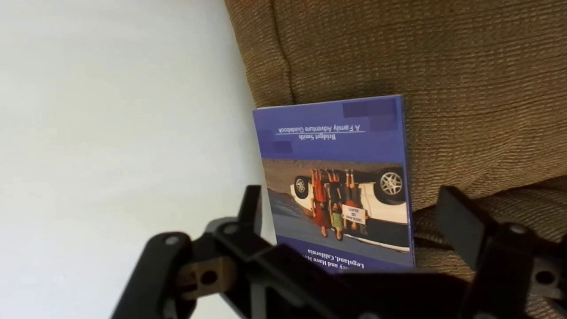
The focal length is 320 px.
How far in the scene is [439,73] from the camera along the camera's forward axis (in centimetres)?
26.0

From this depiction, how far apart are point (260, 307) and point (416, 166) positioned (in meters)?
0.219

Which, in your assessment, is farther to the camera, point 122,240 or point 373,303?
point 122,240

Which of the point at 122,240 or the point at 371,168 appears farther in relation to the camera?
the point at 122,240

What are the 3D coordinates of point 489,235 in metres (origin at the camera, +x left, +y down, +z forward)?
(-0.074, 0.027, 0.118)

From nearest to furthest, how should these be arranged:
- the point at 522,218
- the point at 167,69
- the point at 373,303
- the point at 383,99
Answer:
the point at 373,303, the point at 383,99, the point at 522,218, the point at 167,69

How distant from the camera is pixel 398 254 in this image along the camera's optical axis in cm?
27.6

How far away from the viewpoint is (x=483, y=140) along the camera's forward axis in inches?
10.88

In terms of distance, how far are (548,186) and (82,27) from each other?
503mm

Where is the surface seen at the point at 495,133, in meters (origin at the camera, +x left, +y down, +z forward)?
(-0.176, -0.023, 0.275)

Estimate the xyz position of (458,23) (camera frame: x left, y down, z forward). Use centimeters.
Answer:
(-13.3, -10.6, 25.2)

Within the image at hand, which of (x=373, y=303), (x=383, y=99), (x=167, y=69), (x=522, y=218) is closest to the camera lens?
(x=373, y=303)

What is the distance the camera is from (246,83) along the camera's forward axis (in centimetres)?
41.5

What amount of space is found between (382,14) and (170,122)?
10.08 inches

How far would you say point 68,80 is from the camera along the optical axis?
332 millimetres

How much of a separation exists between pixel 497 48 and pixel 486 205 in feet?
0.500

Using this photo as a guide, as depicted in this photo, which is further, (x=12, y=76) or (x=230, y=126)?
(x=230, y=126)

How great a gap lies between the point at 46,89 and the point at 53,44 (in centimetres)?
4.5

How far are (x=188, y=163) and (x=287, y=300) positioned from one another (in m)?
0.339

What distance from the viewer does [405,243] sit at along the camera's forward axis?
0.270 meters

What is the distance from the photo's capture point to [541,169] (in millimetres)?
307

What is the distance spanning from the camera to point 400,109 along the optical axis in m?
0.251

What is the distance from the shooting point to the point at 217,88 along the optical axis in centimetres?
40.0
